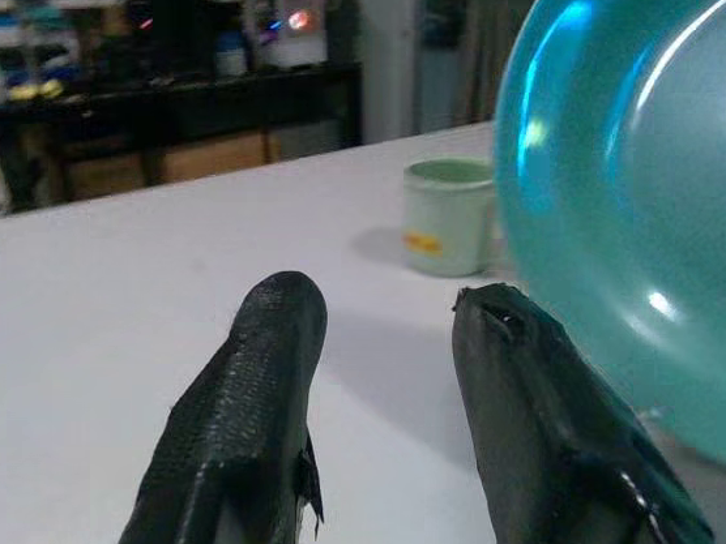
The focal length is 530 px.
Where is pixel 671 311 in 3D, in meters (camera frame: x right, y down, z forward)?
(0.120, 0.015, 0.211)

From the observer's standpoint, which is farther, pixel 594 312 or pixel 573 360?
pixel 594 312

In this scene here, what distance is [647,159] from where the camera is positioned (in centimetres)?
21.1

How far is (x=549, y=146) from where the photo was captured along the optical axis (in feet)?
0.74

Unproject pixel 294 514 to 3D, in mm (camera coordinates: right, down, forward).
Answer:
(-9, 32, 71)

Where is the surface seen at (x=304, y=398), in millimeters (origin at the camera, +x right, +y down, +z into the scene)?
(-8, 18, 75)

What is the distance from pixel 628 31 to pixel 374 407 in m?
0.20

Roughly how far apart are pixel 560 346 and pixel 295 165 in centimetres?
77.2

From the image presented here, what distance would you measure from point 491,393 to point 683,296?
0.17 metres

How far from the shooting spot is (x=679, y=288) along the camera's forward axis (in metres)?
0.21

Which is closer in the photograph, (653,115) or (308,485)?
(308,485)

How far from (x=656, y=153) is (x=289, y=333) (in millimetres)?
190

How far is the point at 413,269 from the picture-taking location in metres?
0.42

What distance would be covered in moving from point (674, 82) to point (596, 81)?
1.09 inches

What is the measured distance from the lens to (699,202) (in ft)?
0.67

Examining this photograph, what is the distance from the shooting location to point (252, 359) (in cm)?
6.9

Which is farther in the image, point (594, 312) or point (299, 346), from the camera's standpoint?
point (594, 312)

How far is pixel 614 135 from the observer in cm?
21.6

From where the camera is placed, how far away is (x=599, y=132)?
8.61 inches

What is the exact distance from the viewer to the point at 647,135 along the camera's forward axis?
210mm

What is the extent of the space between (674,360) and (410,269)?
23.6 centimetres
